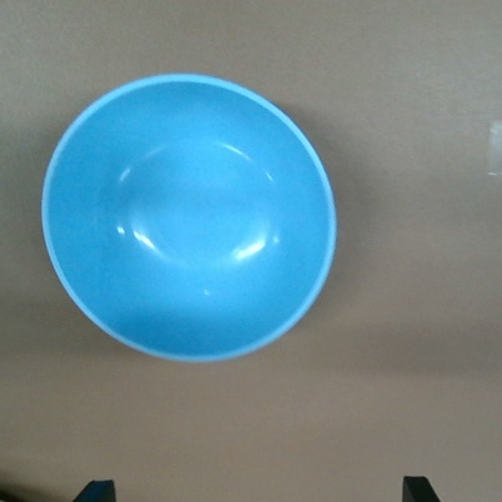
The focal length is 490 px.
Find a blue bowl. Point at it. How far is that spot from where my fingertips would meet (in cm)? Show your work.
Where the fingertips would meet: pixel (261, 488), depth ≈ 16.4 cm
Blue bowl: pixel (190, 211), depth ≈ 26.6 cm
Forward = object depth − fingertip depth = 26.6 − 16.4 = 10.2 cm
Right of the fingertips ≈ -4.6 cm
Down from the fingertips ≈ -11.4 cm
Distance = √(forward² + right² + down²) = √(10.2² + (-4.6)² + (-11.4)²) = 16.0 cm
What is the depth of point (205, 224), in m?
0.27
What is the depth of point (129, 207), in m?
0.26
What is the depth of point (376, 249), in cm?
29.4
